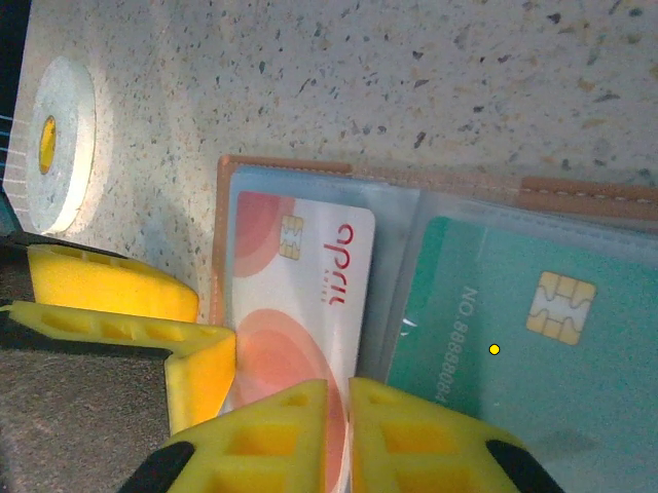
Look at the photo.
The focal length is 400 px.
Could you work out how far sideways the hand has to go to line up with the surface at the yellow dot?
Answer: 1.2 inches right
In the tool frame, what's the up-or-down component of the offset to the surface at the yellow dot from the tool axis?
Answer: 0.9 inches up
